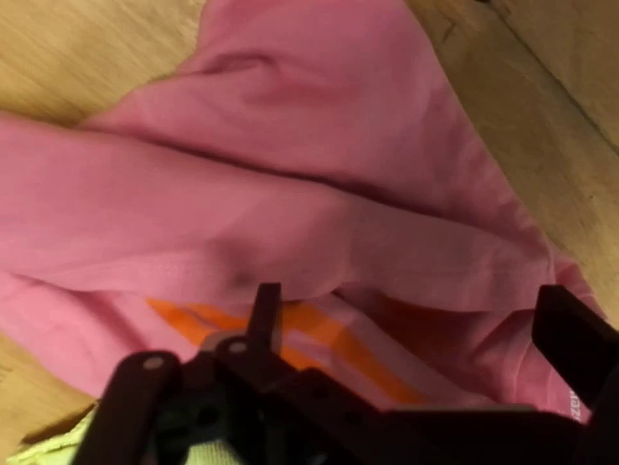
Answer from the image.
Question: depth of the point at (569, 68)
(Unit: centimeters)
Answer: 17.1

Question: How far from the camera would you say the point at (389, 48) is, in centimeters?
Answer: 14.4

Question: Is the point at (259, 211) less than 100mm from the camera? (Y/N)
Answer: N

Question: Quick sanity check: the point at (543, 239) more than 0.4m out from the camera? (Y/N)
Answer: N

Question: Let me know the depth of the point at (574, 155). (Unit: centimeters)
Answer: 18.2

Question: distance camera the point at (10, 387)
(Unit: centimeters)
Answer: 20.7

